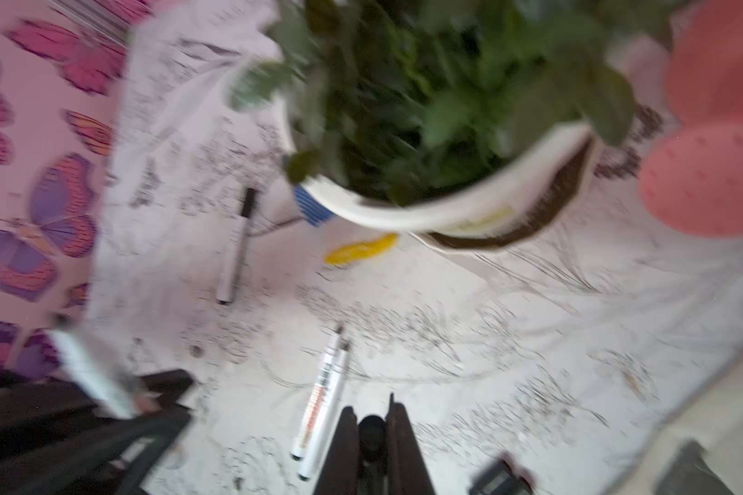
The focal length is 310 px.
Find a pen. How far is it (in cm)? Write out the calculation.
Pixel: (237, 247)
Edge pixels: (223, 304), (249, 188)
Size in the image = √((249 - 223)² + (304 - 188)²) = 119 px
True size ≈ 13.5 cm
Depth = focal length · true size / size in the image = 310 · 13.5 / 119 = 35.2 cm
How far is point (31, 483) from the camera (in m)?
0.121
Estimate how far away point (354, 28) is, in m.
0.105
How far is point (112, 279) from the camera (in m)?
0.522
